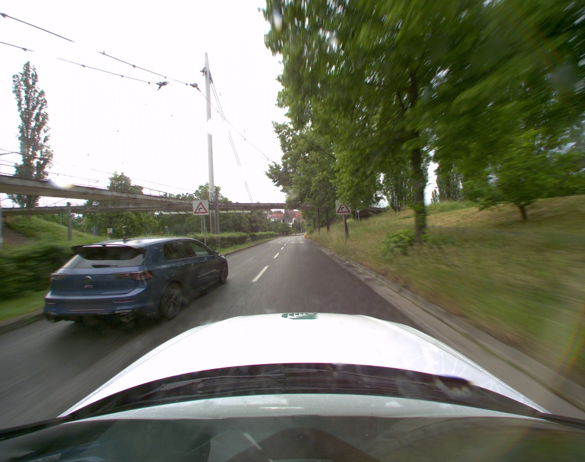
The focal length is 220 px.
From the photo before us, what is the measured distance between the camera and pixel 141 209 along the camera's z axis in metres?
28.2

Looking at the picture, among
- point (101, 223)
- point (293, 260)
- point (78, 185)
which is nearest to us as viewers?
point (293, 260)

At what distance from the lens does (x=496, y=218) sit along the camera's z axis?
1317 centimetres

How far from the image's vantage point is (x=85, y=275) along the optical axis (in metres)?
2.69

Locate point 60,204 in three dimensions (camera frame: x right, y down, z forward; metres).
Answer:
(-29.99, -3.19, 27.75)

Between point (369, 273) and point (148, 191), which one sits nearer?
point (369, 273)

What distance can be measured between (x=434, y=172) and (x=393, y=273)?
5.13m

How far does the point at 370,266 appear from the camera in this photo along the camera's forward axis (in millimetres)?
7046

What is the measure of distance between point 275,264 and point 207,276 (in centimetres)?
453

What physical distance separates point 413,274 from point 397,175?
6088mm

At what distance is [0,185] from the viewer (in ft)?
32.2

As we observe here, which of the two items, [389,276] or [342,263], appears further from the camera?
[342,263]

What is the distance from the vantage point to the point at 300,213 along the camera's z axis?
139ft

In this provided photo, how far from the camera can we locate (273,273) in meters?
7.59

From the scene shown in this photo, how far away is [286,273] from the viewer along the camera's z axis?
25.0 ft

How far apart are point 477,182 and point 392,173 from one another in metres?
5.18

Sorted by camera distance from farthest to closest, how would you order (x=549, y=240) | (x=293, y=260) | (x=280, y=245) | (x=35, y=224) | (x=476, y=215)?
(x=35, y=224), (x=280, y=245), (x=476, y=215), (x=293, y=260), (x=549, y=240)

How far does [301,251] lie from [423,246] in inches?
408

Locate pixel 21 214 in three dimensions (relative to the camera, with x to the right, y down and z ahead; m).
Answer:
(-38.87, -2.14, 30.88)

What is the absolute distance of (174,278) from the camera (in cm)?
393

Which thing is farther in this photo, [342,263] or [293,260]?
[293,260]

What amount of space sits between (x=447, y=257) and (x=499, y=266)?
164 centimetres

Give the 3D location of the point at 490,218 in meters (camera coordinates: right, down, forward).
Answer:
(12.17, -0.71, 13.70)
